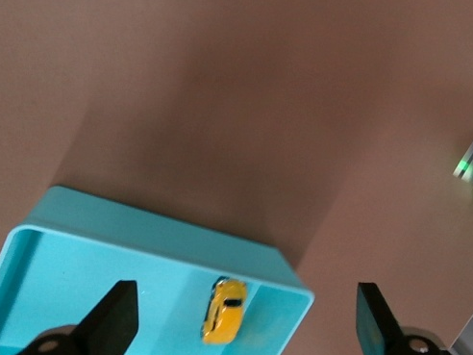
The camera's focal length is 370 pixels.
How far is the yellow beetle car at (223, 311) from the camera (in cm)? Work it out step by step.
True size ≈ 4.8 cm
Endpoints: (208, 307), (242, 317)
Size in pixels = √((242 − 208)² + (317 − 307)²) = 35 px
Depth = focal length × true size ÷ size in pixels = 370 × 4.8 ÷ 35 = 50.7 cm
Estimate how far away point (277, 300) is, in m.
0.481
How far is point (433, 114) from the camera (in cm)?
52.5
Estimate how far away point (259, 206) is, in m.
0.487
